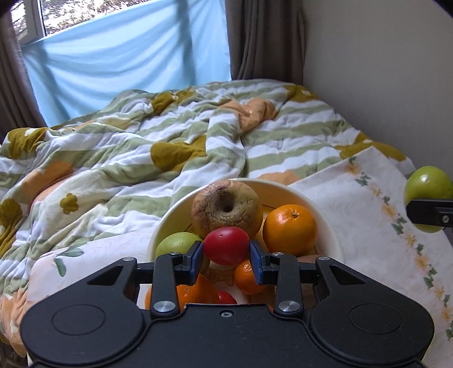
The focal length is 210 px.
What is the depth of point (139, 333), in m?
0.047
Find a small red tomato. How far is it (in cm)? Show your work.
Position in the image: (226, 245)
Opposite edges: (223, 265), (229, 226)
Apparent span = √((229 − 223)² + (265 − 226)²) = 39 px
Actual span ≈ 2.7 cm
Depth = focal length × actual span ÷ apparent span = 210 × 2.7 ÷ 39 = 14.5 cm
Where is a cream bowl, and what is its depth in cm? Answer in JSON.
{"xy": [325, 236], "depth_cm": 20.7}
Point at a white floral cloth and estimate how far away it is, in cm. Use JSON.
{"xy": [368, 204], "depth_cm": 26.1}
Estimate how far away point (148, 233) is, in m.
0.265
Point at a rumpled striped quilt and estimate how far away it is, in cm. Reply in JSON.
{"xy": [170, 136], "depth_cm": 72.2}
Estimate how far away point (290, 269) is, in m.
0.089
